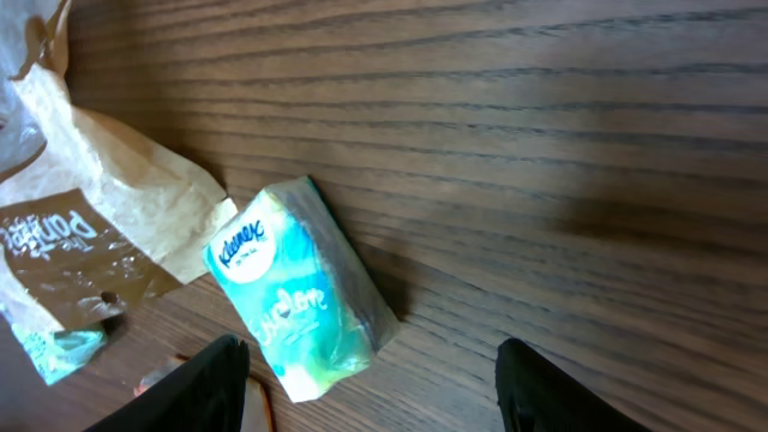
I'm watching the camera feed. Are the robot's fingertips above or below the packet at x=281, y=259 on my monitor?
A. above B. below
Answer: B.
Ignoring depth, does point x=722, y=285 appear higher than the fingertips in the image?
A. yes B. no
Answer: A.
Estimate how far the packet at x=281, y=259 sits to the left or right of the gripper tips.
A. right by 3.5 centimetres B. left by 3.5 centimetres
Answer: B.
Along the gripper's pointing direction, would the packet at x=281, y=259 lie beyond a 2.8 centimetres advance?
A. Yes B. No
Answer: A.
